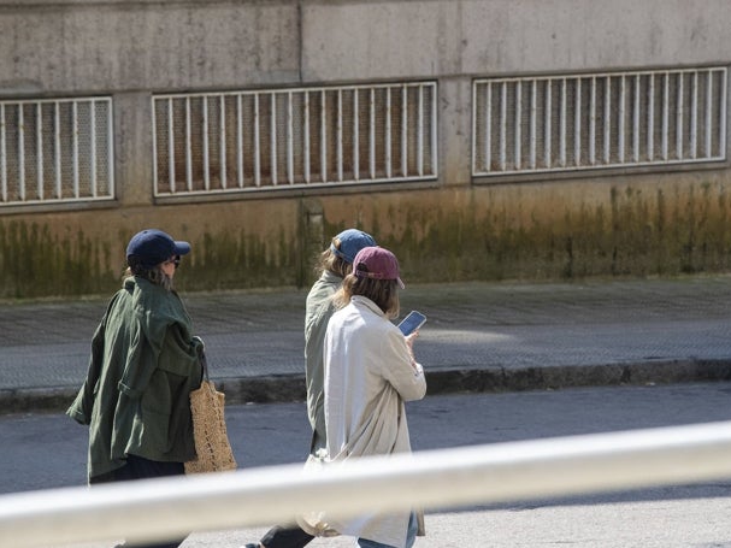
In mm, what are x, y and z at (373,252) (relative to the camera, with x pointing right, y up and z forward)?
(31, 79, 10911)

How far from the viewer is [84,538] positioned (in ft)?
11.9

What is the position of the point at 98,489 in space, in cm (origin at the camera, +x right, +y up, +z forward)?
(-34, -28, 386)

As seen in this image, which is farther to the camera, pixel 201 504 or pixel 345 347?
pixel 345 347

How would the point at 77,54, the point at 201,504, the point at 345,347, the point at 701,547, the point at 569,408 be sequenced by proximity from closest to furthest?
the point at 201,504 → the point at 345,347 → the point at 701,547 → the point at 569,408 → the point at 77,54

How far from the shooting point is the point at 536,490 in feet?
12.6

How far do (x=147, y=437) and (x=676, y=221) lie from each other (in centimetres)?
1733

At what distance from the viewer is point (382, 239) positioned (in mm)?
26587

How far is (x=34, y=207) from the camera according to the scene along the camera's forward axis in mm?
24617

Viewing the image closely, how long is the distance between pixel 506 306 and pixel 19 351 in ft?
17.8

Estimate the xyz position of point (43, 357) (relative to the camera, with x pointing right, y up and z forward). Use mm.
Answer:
(-2233, -577, 20802)

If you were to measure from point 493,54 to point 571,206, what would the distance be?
1.76 m

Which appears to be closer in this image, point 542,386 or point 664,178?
point 542,386

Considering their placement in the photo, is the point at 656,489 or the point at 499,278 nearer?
the point at 656,489

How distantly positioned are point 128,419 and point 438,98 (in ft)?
50.5

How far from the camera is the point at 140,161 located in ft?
82.8

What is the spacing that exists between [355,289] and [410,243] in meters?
16.0

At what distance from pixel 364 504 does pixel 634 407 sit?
1563 cm

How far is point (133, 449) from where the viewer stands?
453 inches

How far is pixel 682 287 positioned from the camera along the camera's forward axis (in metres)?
27.4

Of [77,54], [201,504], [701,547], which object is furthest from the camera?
[77,54]

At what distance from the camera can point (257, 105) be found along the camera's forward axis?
25810 mm

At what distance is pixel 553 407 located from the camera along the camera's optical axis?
19288 millimetres
